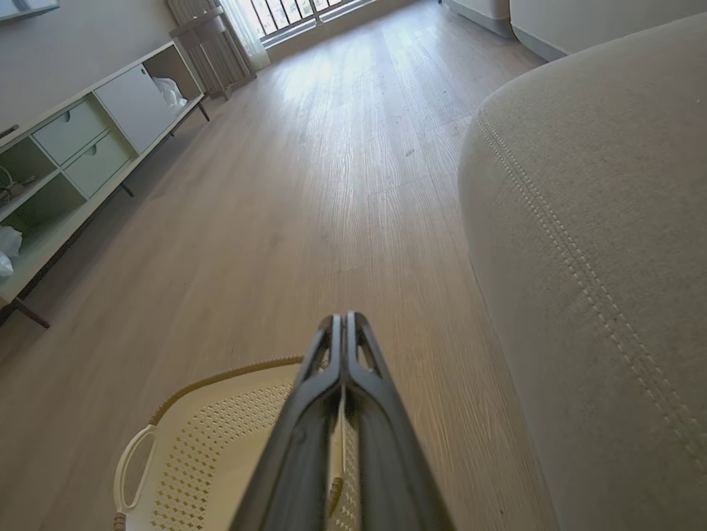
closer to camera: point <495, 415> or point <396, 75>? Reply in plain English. From the camera's viewpoint, the closer of point <495, 415> and point <396, 75> is point <495, 415>.
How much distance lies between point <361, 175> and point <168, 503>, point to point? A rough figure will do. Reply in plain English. The distance from point <361, 175> to point <168, 503> is 0.93m.
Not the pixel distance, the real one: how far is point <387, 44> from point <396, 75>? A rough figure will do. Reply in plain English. The vector from point <387, 44> to point <396, 75> has a length of 0.64m.
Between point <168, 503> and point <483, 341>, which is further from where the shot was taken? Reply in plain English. Ranking point <483, 341> and point <168, 503> by depth, the farther comes out as point <483, 341>.
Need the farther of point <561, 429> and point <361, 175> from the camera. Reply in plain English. Depth comparison of point <561, 429> and point <361, 175>: the farther is point <361, 175>.
